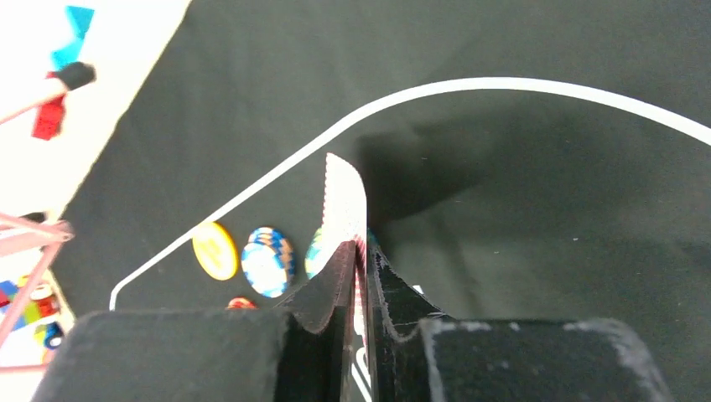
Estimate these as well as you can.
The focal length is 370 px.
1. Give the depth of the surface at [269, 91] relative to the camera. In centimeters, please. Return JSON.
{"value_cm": 21.3}
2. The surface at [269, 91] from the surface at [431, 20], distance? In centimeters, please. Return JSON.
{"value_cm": 10.4}
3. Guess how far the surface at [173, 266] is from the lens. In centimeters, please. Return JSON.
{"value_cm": 34.3}
